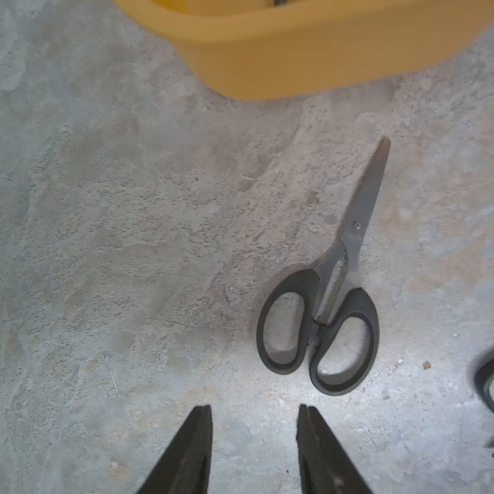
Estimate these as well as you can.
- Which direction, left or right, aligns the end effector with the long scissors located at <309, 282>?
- Relative to my fingers, the long scissors located at <309, 282> is on my right.
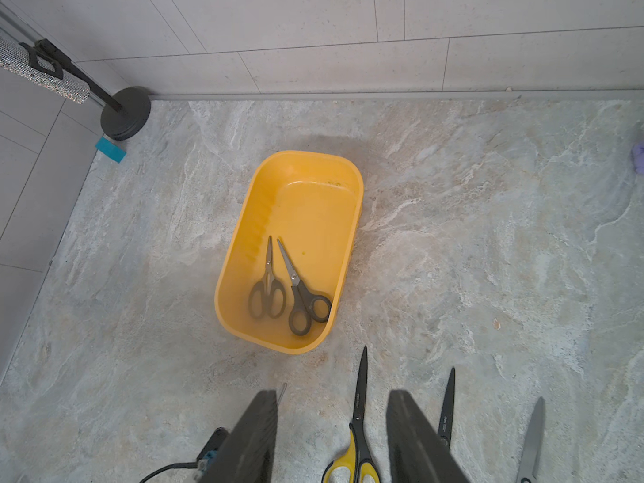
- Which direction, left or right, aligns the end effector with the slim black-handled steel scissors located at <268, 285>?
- Relative to my fingers, the slim black-handled steel scissors located at <268, 285> is on my left.
